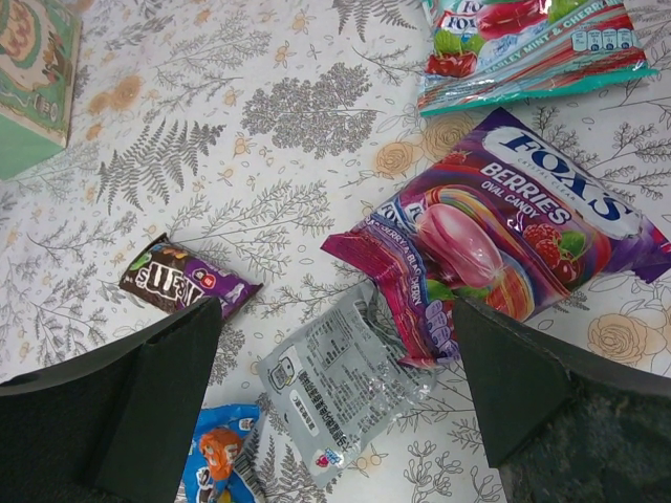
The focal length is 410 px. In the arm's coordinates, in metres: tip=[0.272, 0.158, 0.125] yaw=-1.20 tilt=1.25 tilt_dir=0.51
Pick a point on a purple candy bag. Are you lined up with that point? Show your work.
Purple candy bag: at (166, 277)
Where the gripper would land, going straight down: (402, 342)
Gap right in the picture ≈ -0.179 m
Gap up in the picture ≈ 0.058 m
Picture right, in the arm's axes = (cos(yaw), sin(yaw)) = (cos(-1.20), sin(-1.20)) = (0.362, -0.932)
Picture up, in the arm's axes = (-sin(yaw), cos(yaw)) = (0.932, 0.362)
Move = gap right · picture right + gap up · picture up = -0.179 · (0.362, -0.932) + 0.058 · (0.932, 0.362) = (-0.011, 0.188) m
Target = tip + move = (0.272, 0.158) + (-0.011, 0.188) = (0.261, 0.346) m
Distance to move = √((-0.011)² + 0.188²) = 0.188 m
Lined up (within 0.02 m)? 0.188 ≥ 0.02, so no
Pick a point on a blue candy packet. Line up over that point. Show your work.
Blue candy packet: at (220, 476)
Where the gripper would land, going straight down: (402, 342)
Gap right in the picture ≈ -0.110 m
Gap up in the picture ≈ -0.073 m
Picture right, in the arm's axes = (cos(yaw), sin(yaw)) = (cos(-1.20), sin(-1.20)) = (0.362, -0.932)
Picture up, in the arm's axes = (-sin(yaw), cos(yaw)) = (0.932, 0.362)
Move = gap right · picture right + gap up · picture up = -0.110 · (0.362, -0.932) + (-0.073) · (0.932, 0.362) = (-0.108, 0.076) m
Target = tip + move = (0.272, 0.158) + (-0.108, 0.076) = (0.164, 0.234) m
Distance to move = √((-0.108)² + 0.076²) = 0.132 m
Lined up before the move (within 0.02 m)? 0.132 ≥ 0.02, so no
